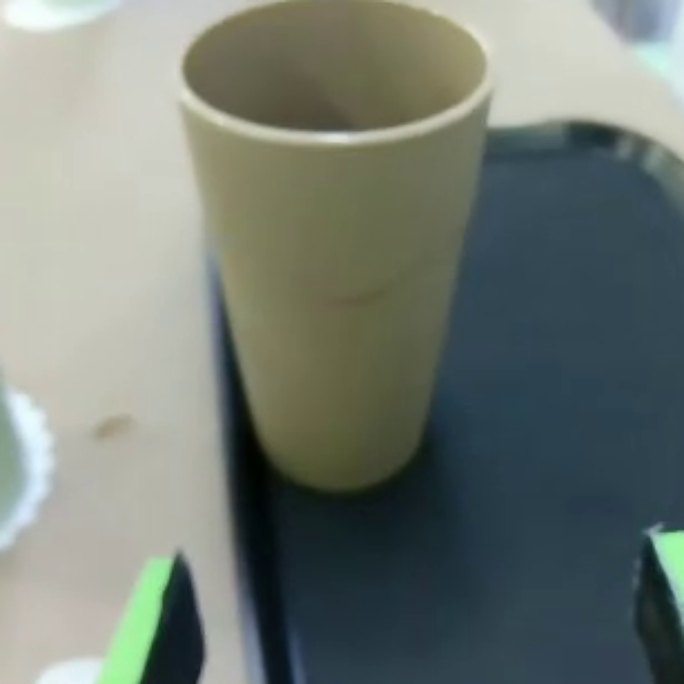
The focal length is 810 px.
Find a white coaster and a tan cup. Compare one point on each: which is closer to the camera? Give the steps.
White coaster: pixel (27, 10), depth ≈ 61.3 cm
Tan cup: pixel (335, 110), depth ≈ 25.9 cm
Depths: 25.9 < 61.3
Answer: tan cup
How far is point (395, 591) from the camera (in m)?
0.266
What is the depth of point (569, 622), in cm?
25.2
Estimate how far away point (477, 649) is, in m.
0.249
